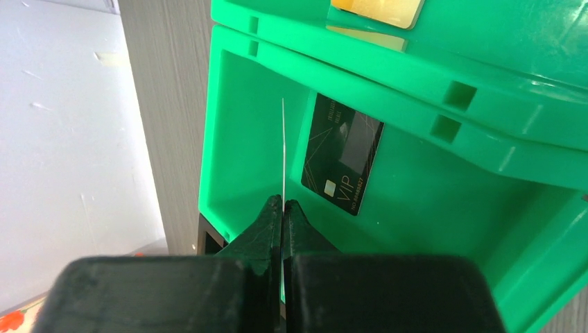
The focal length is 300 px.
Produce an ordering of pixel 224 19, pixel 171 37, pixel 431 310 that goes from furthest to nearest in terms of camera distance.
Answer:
1. pixel 171 37
2. pixel 224 19
3. pixel 431 310

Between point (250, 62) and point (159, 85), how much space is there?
0.273 meters

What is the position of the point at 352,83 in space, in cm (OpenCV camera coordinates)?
(2.1, -2.9, 10.0)

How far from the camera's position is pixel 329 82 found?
0.107 metres

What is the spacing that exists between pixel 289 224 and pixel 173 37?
313 millimetres

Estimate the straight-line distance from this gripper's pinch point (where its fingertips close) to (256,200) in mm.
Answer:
64

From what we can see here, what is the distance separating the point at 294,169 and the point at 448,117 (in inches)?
6.39

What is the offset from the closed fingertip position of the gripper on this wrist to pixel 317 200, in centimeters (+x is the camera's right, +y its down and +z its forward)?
(2.3, 0.5, 7.6)

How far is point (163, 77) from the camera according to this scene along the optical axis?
1.233 ft

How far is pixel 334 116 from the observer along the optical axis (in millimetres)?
200

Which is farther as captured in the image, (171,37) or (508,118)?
(171,37)

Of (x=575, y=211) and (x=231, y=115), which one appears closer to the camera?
(x=575, y=211)

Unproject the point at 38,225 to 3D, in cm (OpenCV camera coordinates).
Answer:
(-34.4, 7.5, 40.5)

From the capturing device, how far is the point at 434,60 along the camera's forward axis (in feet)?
0.314

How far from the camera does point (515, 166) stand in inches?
2.94

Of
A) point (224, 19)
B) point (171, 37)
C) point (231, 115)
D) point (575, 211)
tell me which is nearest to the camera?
point (575, 211)

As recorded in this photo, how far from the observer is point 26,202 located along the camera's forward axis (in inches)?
15.48

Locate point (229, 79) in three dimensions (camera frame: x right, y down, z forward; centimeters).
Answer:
(-3.3, -4.9, 16.1)

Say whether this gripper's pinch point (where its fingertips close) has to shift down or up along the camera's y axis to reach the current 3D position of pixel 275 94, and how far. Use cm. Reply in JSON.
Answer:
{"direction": "up", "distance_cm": 6.6}

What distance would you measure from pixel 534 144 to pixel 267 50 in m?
0.098

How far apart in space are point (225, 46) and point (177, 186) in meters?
0.312

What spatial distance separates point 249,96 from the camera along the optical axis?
17.6cm

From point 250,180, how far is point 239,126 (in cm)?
4.5

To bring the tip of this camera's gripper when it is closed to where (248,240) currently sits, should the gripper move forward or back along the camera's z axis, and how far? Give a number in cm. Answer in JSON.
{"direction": "back", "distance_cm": 5.8}

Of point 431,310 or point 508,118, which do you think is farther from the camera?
point 508,118

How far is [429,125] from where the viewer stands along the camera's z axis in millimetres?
85

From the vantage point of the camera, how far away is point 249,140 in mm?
194
